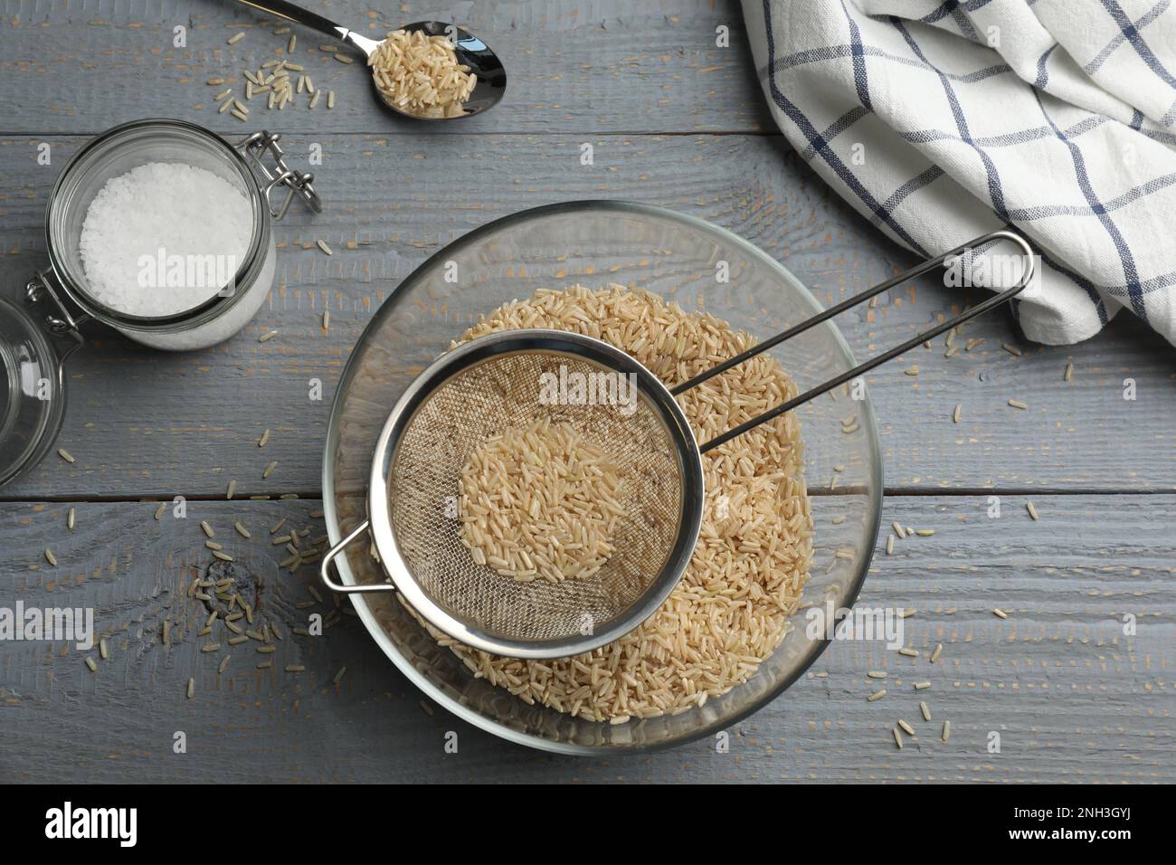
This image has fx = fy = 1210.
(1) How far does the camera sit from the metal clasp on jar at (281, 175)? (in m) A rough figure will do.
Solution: Approximately 0.53 m.
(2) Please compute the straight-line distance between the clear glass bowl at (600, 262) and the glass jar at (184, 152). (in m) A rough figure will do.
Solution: My estimate is 0.19 m.
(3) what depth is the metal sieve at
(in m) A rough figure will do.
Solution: It's about 0.48 m away.
